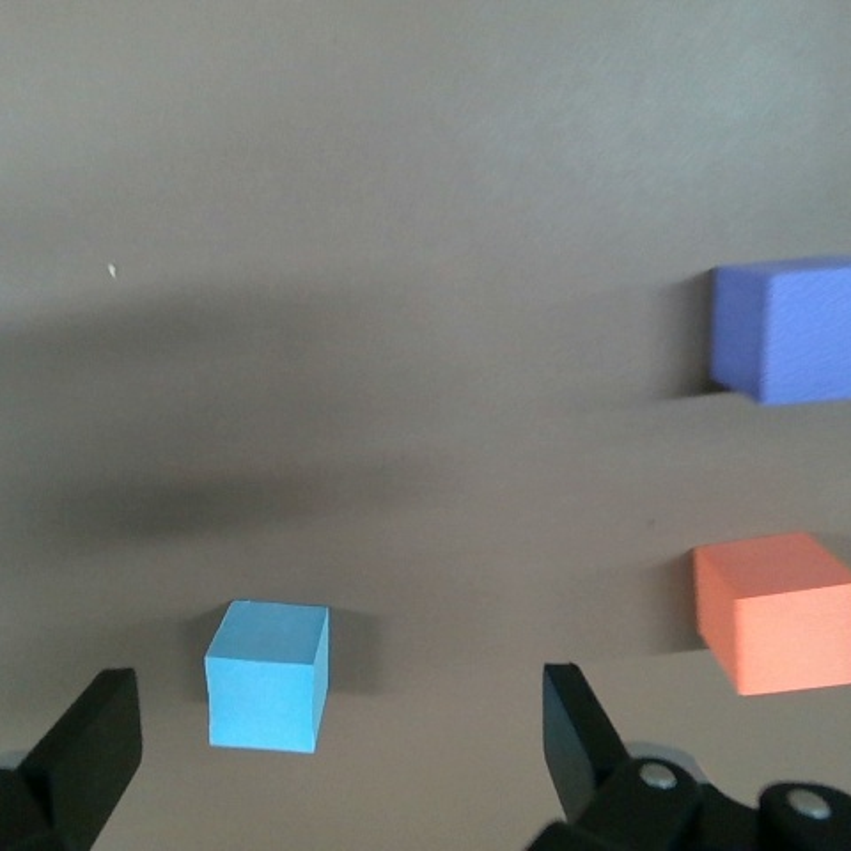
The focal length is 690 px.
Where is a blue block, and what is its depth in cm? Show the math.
Pixel: (268, 676)
Edges: (261, 748), (271, 603)
Size in pixels = sqrt((271 - 261)^2 + (748 - 603)^2) = 145 px
Physical size ≈ 8.3 cm
Depth = focal length * physical size / size in pixels = 690 * 8.3 / 145 = 39.5 cm
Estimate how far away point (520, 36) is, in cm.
33.4
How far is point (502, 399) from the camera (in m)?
0.388
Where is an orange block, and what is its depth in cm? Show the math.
Pixel: (779, 612)
Edges: (773, 537), (790, 690)
Size in pixels = sqrt((790 - 773)^2 + (690 - 537)^2) = 154 px
Physical size ≈ 8.4 cm
Depth = focal length * physical size / size in pixels = 690 * 8.4 / 154 = 37.6 cm
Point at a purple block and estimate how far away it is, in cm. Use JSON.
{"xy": [807, 330], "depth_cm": 30.6}
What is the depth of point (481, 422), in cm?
39.3
